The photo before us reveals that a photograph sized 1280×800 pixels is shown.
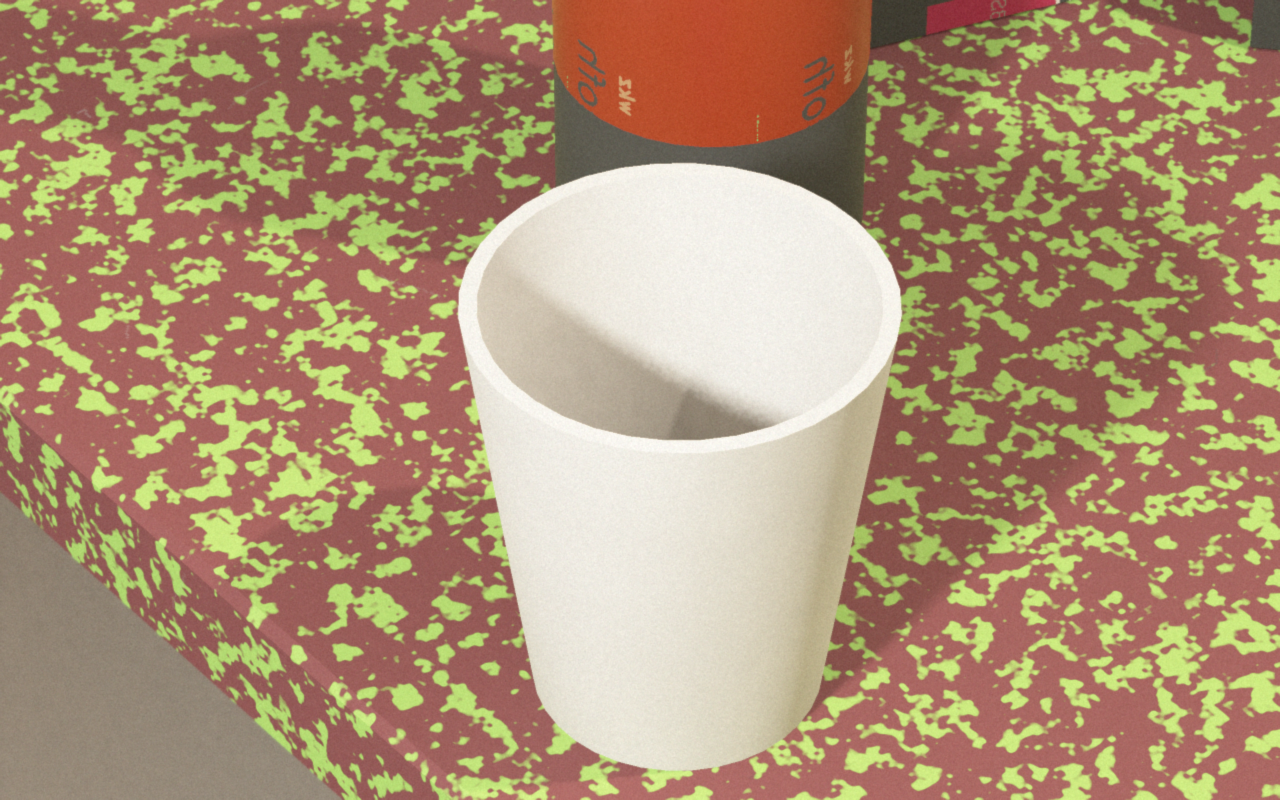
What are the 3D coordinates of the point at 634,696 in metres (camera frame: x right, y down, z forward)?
(-0.001, 0.050, 0.818)

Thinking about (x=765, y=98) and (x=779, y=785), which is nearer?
(x=779, y=785)

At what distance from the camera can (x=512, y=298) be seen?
2.671 feet

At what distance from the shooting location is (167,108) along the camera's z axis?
96.8 cm

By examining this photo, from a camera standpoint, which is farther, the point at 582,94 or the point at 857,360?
the point at 582,94

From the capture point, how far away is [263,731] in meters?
1.957

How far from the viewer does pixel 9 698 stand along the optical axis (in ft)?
6.467

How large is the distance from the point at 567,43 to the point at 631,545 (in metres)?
0.145

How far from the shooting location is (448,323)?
920 mm

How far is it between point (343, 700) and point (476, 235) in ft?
0.414

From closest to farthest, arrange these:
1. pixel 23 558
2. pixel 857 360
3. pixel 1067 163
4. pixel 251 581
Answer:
pixel 857 360 → pixel 251 581 → pixel 1067 163 → pixel 23 558

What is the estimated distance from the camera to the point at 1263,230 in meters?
0.940

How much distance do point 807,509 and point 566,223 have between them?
68mm

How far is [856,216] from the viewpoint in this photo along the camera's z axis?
933 millimetres

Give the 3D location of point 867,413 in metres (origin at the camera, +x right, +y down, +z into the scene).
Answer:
(0.037, 0.002, 0.788)

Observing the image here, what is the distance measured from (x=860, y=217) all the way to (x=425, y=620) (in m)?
0.134

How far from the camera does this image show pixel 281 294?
0.926 meters
